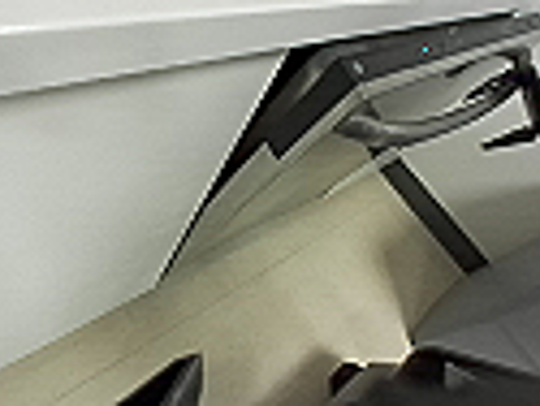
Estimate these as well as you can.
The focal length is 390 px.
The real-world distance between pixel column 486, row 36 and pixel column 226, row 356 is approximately 895 millimeters.
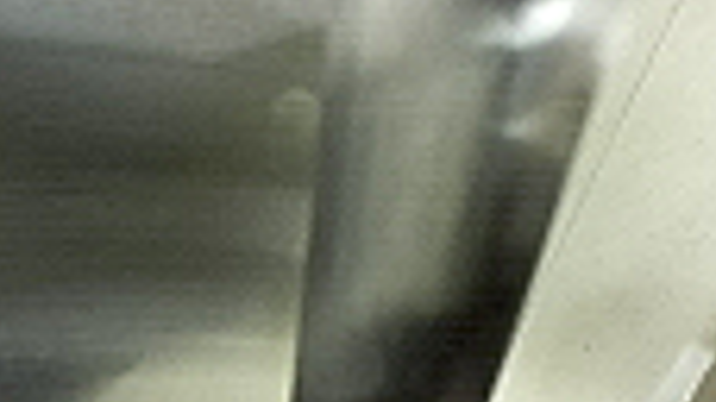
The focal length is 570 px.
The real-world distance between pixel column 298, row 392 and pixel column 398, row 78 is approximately 56 millimeters.
